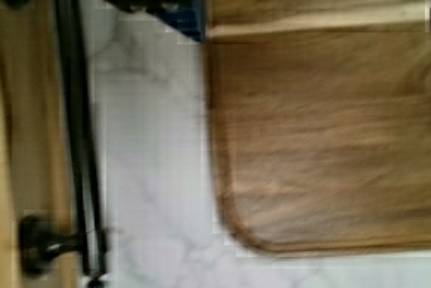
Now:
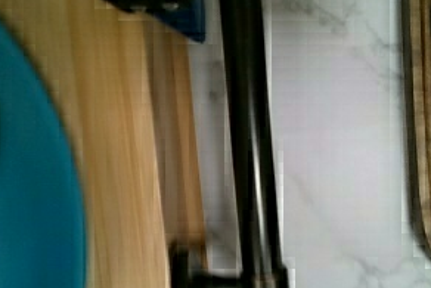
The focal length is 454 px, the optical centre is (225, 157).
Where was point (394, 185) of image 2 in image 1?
[206, 187]
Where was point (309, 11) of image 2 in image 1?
[143, 73]
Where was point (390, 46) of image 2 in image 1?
[198, 97]
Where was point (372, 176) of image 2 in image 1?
[191, 182]
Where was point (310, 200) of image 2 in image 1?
[151, 200]
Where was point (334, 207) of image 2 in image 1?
[167, 204]
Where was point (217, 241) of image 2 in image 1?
hidden
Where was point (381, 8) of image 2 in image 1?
[191, 72]
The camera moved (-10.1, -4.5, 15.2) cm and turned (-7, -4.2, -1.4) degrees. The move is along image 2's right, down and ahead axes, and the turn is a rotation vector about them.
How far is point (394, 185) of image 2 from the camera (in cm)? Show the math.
Match in image 1: (206, 187)
Lens distortion: small
Without the rotation = (206, 187) rotated by (7, 4.2, 1.4) degrees = (239, 131)
Parallax in x = 239 − 394 = -155 px
Pixels from centre = 239 − 225 = 14 px
Depth = (focal length × move right − pixels from centre × move ahead) / parallax = (454 × (-10.1) − 14 × 15.2) / (-155) = (-4585.4 − 212.8) / (-155) = -4798.2 / (-155) = 31.0 cm
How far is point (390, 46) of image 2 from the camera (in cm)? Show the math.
Match in image 1: (198, 97)
Lens distortion: small
Without the rotation = (198, 97) rotated by (7, 4.2, 1.4) degrees = (233, 39)
Parallax in x = 233 − 390 = -157 px
Pixels from centre = 233 − 225 = 8 px
Depth = (focal length × move right − pixels from centre × move ahead) / parallax = (454 × (-10.1) − 8 × 15.2) / (-157) = (-4585.4 − 121.6) / (-157) = -4707 / (-157) = 30.0 cm
